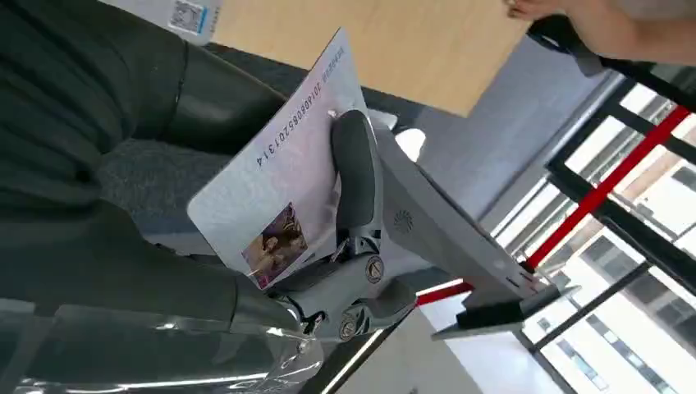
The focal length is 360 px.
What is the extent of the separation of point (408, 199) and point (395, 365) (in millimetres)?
2413

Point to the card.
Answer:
(280, 189)

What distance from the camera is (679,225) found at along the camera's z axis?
2.775 meters

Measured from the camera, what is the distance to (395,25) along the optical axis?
0.418 meters

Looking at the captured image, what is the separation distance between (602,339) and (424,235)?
9.337ft

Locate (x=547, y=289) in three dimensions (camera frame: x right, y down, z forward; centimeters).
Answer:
(65.2, 29.6, 116.0)

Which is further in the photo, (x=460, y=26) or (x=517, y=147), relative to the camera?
(x=517, y=147)

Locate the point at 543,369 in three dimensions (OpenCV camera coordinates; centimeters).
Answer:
(185.6, 162.1, 334.5)

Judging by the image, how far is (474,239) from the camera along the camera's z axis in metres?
1.294

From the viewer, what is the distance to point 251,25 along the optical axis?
33.1 cm

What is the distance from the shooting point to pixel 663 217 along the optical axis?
285.7 cm

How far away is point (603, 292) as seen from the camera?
10.183 ft

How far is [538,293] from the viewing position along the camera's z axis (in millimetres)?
1106

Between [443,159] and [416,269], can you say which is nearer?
[443,159]

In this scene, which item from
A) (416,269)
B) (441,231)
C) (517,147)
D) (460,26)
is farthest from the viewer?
(416,269)

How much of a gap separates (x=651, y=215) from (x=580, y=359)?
4.618 ft

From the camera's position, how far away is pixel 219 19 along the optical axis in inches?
12.31

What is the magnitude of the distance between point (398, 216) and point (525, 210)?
2829 mm
